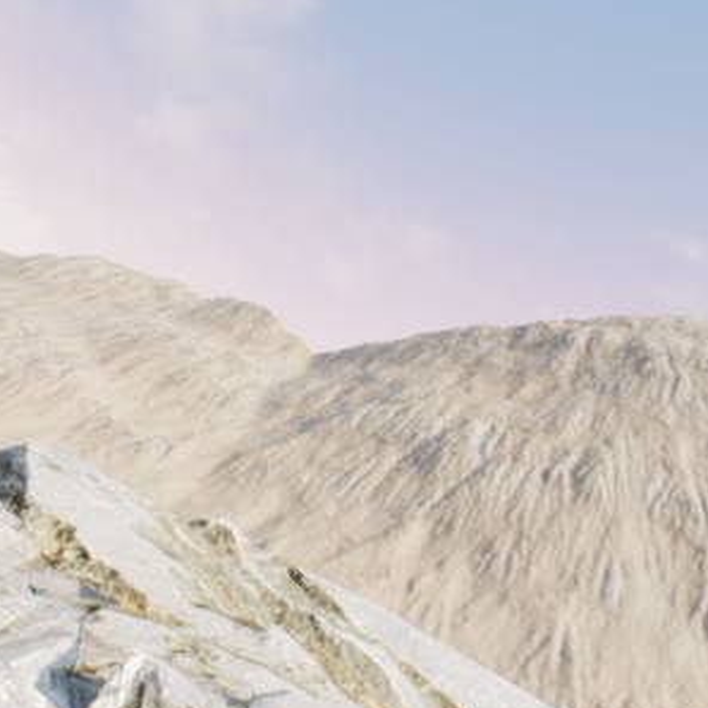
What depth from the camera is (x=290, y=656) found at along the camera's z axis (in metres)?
18.8

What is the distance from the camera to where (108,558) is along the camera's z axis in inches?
723

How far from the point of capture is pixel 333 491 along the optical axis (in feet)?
223

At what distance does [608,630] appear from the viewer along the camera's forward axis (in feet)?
174

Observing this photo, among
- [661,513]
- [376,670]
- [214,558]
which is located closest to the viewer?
[376,670]

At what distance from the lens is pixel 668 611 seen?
182 feet

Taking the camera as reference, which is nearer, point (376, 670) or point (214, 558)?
point (376, 670)

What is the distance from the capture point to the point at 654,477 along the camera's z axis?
68328 mm

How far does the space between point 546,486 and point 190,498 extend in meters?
29.9

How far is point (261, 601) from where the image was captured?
2102 centimetres

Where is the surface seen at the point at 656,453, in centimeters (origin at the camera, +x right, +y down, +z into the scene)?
(2774, 877, 7161)

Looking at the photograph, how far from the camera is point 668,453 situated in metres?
71.7

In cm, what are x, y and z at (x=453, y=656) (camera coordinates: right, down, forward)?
(280, 828, 2275)

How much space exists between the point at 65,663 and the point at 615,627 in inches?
1830

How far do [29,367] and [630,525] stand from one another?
59827 mm

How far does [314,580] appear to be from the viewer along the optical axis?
2245cm

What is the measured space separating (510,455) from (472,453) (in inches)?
135

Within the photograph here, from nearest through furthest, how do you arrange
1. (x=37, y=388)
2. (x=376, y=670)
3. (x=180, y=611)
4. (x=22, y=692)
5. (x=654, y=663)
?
(x=22, y=692), (x=180, y=611), (x=376, y=670), (x=654, y=663), (x=37, y=388)

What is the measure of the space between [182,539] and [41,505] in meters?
4.11

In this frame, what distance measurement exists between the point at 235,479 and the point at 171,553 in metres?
50.7

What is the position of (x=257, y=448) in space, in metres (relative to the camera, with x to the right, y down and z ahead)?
(-9.39, 8.90, 77.19)

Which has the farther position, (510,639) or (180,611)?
(510,639)

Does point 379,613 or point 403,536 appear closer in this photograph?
point 379,613
